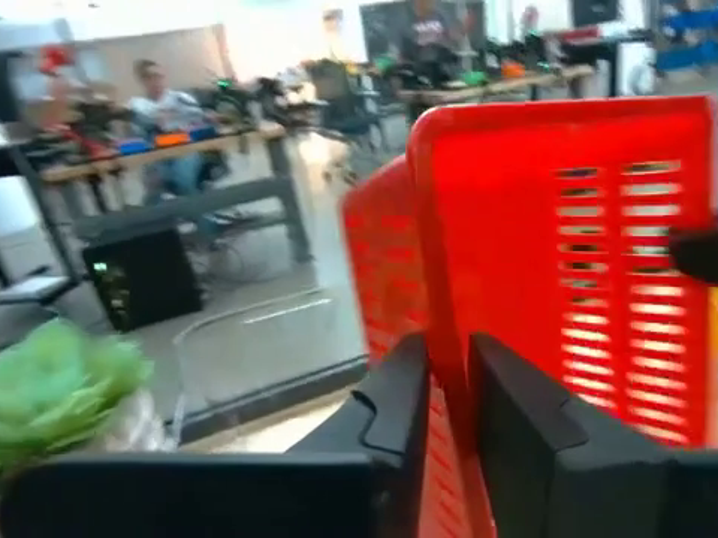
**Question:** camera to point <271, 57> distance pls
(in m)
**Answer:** 3.87 m

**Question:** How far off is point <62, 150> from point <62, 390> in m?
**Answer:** 3.15 m

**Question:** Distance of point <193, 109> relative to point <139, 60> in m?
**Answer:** 0.70 m

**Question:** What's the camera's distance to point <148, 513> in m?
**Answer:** 0.04 m

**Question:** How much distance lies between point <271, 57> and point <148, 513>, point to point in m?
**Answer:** 4.23 m

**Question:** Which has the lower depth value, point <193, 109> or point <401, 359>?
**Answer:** Point <401, 359>

